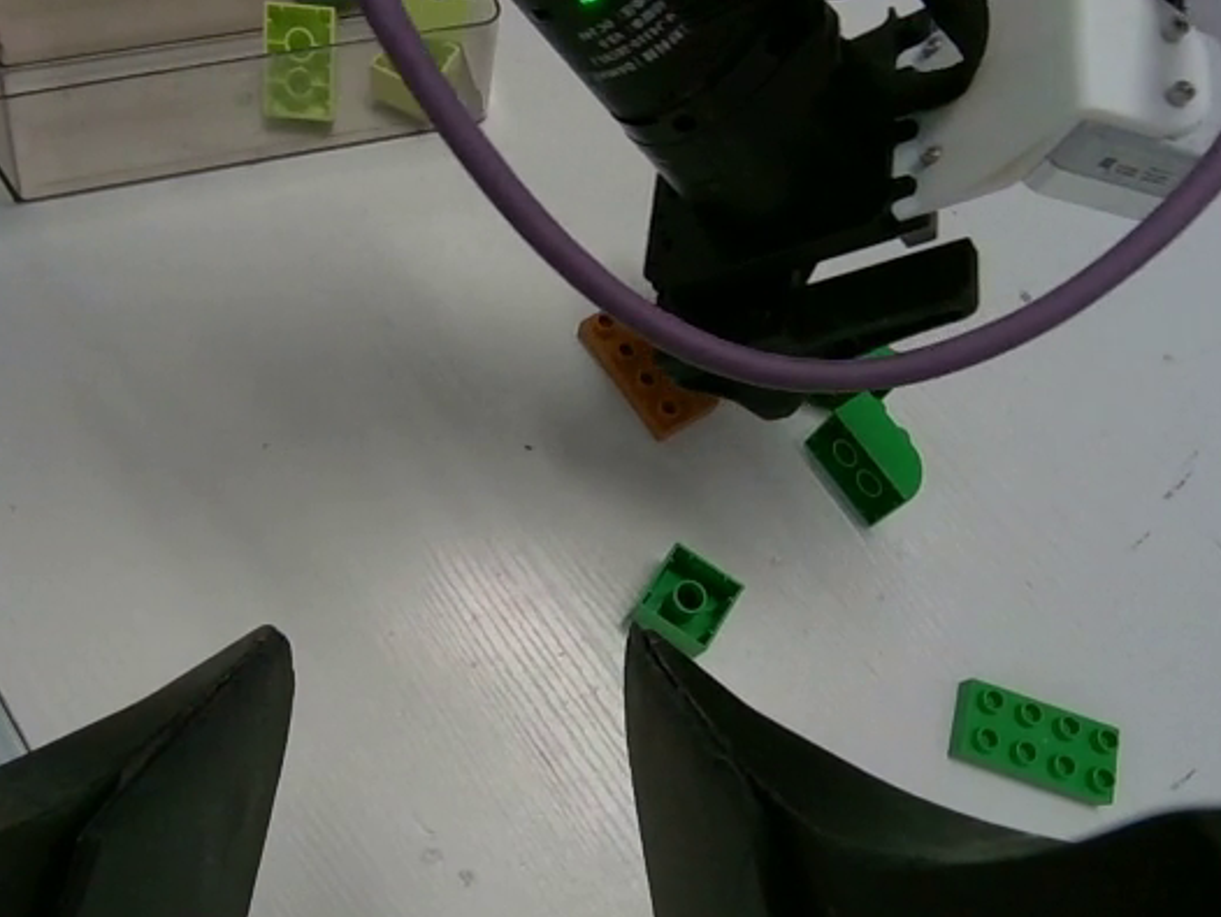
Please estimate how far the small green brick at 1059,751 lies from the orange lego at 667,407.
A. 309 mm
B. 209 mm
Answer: B
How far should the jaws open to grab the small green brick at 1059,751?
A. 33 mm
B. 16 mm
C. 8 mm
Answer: A
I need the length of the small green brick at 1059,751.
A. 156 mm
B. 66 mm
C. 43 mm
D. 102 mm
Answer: B
